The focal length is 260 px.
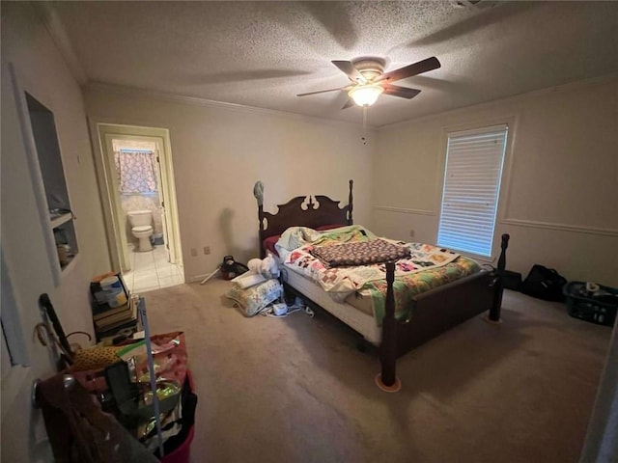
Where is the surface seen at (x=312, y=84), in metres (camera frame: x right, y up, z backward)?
(0.04, 1.58, -2.75)

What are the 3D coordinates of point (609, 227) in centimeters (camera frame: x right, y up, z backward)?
(314, 5, -267)

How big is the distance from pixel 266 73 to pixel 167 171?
2083mm

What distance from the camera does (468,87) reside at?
2832 millimetres

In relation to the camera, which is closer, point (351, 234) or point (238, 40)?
point (238, 40)

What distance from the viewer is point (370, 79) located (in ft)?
7.29

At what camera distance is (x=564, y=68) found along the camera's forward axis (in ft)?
7.81

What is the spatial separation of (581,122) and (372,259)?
275cm

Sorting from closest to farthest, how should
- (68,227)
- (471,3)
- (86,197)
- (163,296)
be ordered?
(471,3)
(68,227)
(86,197)
(163,296)

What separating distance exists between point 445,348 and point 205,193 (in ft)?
10.7

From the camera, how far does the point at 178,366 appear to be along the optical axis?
158 cm

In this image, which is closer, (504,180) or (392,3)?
(392,3)

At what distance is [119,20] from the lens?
5.49 ft

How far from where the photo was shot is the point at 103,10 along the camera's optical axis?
5.16ft

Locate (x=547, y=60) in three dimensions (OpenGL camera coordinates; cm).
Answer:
(208, 149, -222)

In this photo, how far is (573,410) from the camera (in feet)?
5.08

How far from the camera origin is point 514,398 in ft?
5.38

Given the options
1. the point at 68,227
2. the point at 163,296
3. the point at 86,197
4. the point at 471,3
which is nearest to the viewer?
the point at 471,3

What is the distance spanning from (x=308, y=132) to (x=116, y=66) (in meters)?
2.52

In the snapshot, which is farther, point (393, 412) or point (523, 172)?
point (523, 172)

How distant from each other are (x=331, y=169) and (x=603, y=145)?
3234 mm

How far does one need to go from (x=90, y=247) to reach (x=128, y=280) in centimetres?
151

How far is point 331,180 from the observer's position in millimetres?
4535
